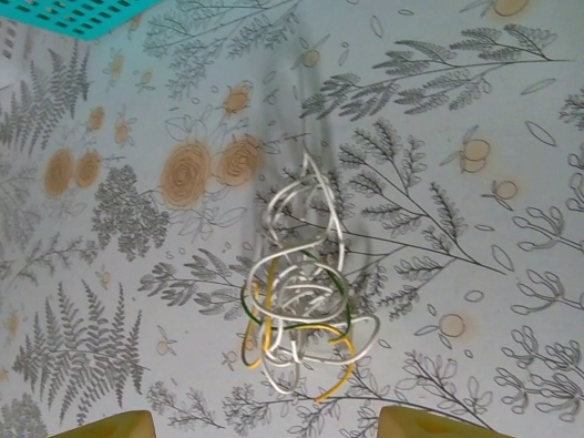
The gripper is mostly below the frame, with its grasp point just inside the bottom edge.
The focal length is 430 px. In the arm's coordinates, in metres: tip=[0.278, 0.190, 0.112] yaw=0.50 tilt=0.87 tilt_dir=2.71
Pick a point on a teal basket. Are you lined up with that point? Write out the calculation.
Teal basket: at (82, 19)
Where the gripper would land, going straight down: (408, 398)
Error right in the image: about -0.194 m
Error up in the image: about 0.255 m
Image right, in the arm's axes = (cos(yaw), sin(yaw)) = (cos(0.50), sin(0.50)) = (0.878, 0.479)
Image up, in the arm's axes = (-sin(yaw), cos(yaw)) = (-0.479, 0.878)
Move = error right * image right + error up * image up = -0.194 * (0.878, 0.479) + 0.255 * (-0.479, 0.878) = (-0.292, 0.131) m
Target = tip + move = (0.278, 0.190) + (-0.292, 0.131) = (-0.014, 0.321) m
Length of the move = sqrt((-0.292)^2 + 0.131^2) = 0.320 m
Lined up (within 0.02 m)? 0.320 >= 0.02, so no
